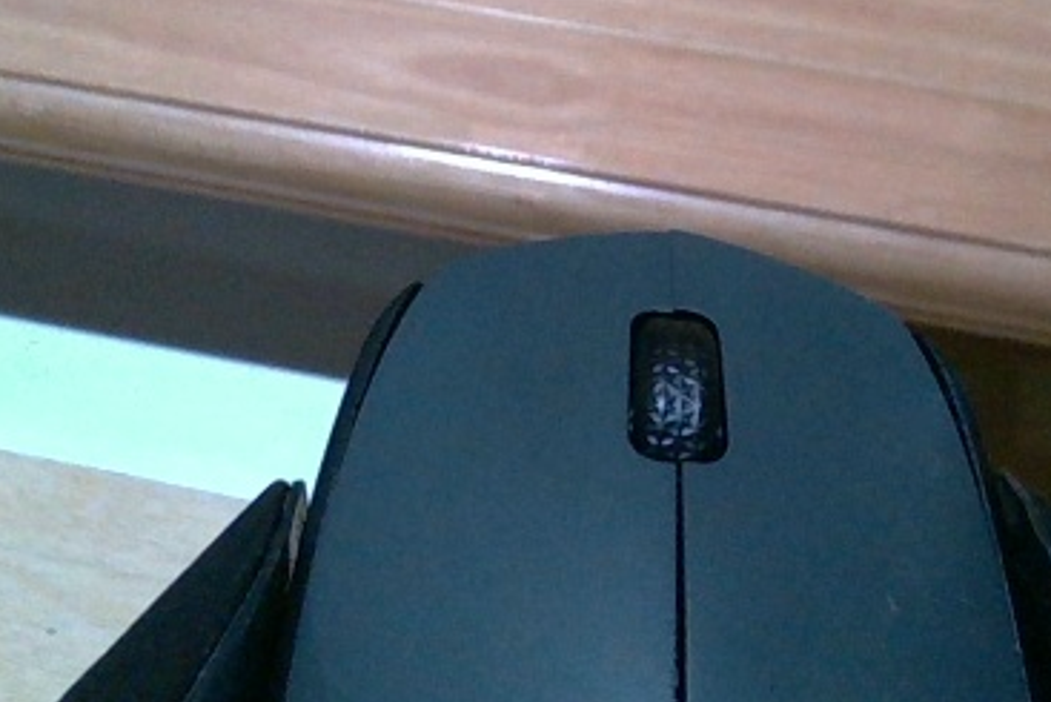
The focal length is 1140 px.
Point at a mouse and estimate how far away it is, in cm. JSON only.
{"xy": [651, 646], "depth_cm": 7.8}
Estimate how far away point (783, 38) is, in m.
0.21
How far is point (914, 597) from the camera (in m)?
0.08
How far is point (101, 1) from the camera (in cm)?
21.3
